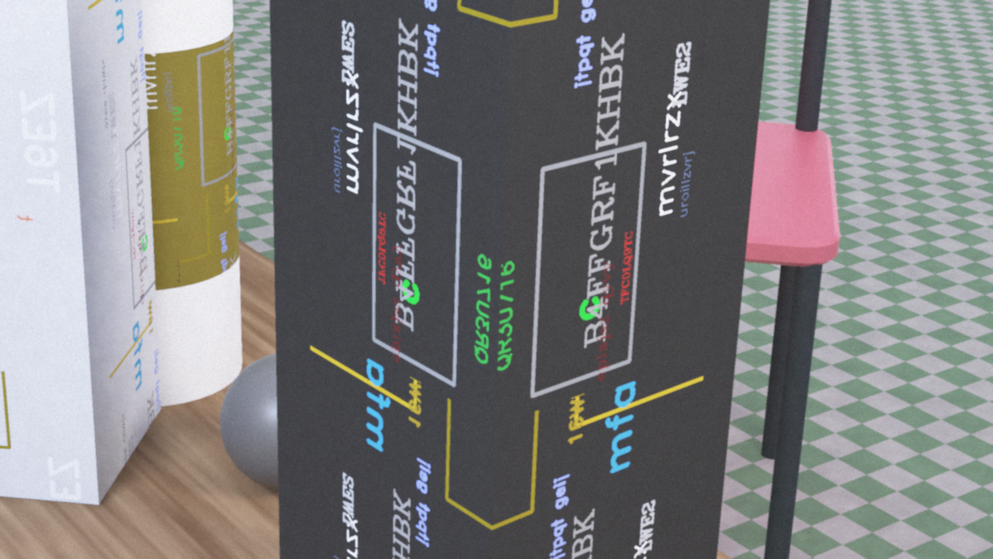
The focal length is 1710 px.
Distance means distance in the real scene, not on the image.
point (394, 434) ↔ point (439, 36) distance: 8.4cm
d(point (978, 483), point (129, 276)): 193.0cm
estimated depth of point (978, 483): 225.9cm
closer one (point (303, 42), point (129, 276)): point (303, 42)
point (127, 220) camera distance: 49.2cm
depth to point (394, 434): 34.1cm
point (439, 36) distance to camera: 30.1cm
